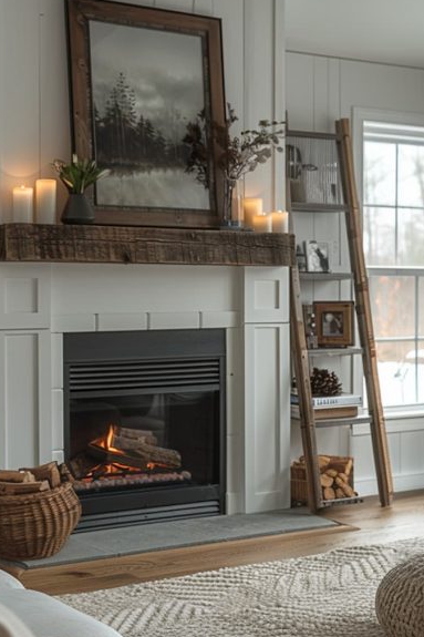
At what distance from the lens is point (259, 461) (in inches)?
199

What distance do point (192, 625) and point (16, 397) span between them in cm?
148

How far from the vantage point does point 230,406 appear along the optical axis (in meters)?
5.01

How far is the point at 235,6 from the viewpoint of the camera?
16.3ft

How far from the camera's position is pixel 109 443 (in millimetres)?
4793

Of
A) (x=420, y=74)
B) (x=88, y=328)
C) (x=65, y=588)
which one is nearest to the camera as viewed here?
(x=65, y=588)

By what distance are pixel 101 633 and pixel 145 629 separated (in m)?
1.34

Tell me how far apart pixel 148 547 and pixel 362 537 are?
1.04 metres

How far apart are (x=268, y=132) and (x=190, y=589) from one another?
2383 mm

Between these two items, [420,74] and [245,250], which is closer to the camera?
[245,250]

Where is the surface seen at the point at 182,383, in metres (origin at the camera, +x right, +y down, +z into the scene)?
(-0.15, 0.32, 4.87)

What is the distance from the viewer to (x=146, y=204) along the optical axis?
15.3 feet

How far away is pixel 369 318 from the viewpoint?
5.61 metres

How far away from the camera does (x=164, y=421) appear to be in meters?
4.94

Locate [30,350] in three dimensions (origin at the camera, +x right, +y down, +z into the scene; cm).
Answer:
(-81, 14, 442)

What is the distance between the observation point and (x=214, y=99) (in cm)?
485

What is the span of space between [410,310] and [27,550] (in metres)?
3.22

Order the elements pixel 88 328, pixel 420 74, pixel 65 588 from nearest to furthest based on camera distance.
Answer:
1. pixel 65 588
2. pixel 88 328
3. pixel 420 74

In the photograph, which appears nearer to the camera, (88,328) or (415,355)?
(88,328)

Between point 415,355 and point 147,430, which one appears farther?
point 415,355

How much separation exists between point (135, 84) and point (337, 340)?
191cm

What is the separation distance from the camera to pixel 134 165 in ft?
15.2

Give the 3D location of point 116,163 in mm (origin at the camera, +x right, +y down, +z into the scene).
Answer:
(-441, -717, 4594)
